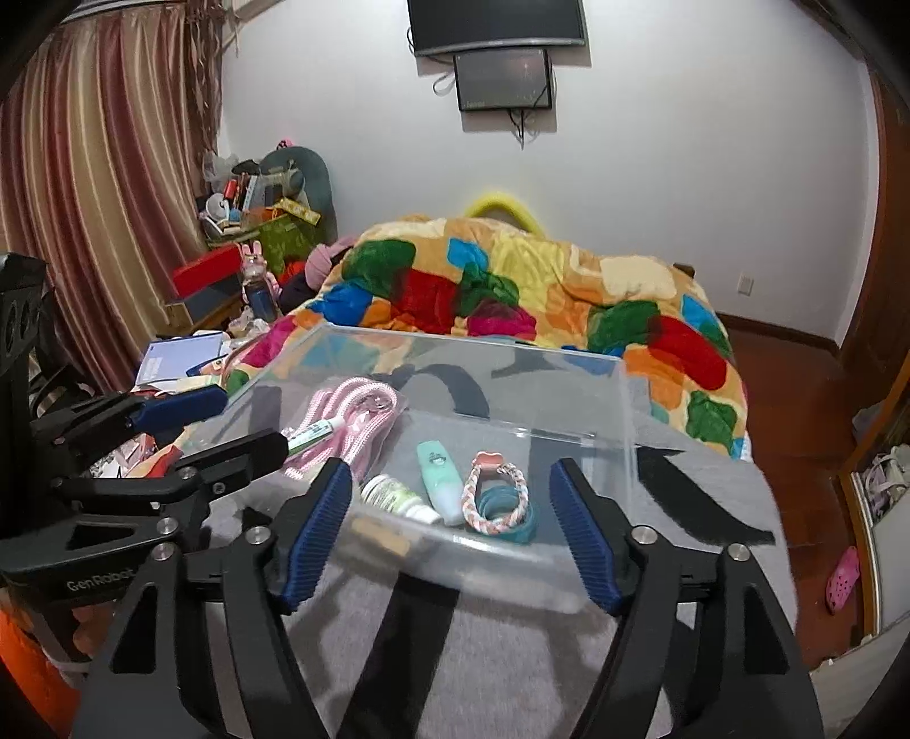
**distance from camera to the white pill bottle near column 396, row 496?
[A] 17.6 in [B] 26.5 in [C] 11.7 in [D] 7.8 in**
[D] 7.8 in

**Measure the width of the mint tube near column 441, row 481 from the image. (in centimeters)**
2.6 cm

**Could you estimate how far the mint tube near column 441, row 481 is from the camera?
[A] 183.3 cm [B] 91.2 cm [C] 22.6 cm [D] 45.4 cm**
[C] 22.6 cm

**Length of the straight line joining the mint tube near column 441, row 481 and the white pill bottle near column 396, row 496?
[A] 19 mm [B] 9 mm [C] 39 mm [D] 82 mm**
[C] 39 mm

